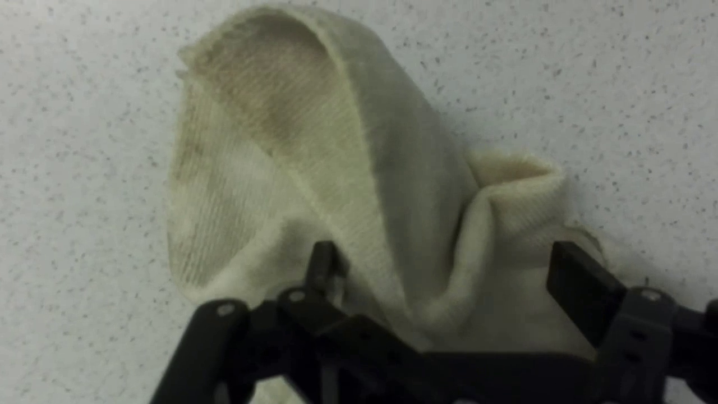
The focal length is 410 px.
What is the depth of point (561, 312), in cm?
16.7
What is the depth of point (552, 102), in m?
0.17
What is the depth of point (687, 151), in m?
0.17
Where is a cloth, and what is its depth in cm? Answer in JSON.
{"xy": [348, 146], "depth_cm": 13.2}
